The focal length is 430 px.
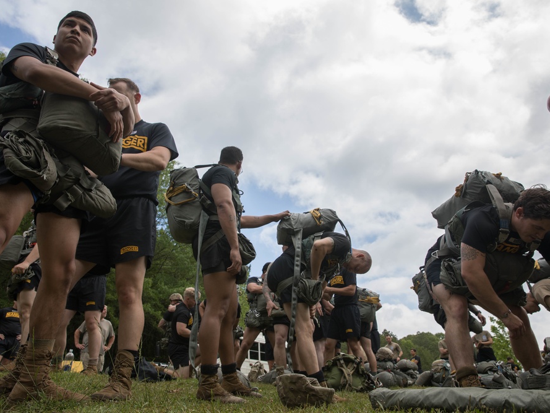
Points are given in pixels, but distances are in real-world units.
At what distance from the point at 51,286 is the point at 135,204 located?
38.5 inches

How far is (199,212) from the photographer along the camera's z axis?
4.21 m

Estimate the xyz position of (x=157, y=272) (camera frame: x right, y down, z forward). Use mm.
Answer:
(-6766, 3778, 24852)

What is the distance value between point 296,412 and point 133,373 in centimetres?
453

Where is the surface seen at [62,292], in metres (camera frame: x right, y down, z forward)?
(-1.36, 0.55, 2.75)

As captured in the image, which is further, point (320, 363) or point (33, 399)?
point (320, 363)

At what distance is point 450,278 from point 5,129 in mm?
3963

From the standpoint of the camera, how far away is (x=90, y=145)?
2.66 meters

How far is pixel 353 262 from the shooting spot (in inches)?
259

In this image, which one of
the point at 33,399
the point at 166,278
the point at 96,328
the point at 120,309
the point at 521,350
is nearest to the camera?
the point at 33,399

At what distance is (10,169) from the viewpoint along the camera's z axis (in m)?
2.23

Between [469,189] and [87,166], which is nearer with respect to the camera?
[87,166]

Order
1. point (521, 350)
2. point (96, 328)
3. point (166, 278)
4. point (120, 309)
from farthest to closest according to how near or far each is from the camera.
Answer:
point (166, 278) → point (96, 328) → point (521, 350) → point (120, 309)

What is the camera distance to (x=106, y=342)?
12.7m

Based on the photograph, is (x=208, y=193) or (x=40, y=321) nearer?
(x=40, y=321)

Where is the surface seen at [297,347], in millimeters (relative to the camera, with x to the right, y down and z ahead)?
(230, 1449, 4448)

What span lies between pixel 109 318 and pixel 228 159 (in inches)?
759

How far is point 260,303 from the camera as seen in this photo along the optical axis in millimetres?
8696

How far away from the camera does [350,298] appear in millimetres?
8479

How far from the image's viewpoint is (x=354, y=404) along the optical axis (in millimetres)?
3501

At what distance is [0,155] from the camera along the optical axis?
7.78 ft

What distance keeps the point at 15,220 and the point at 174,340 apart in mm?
7619

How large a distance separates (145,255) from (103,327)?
6.54 m
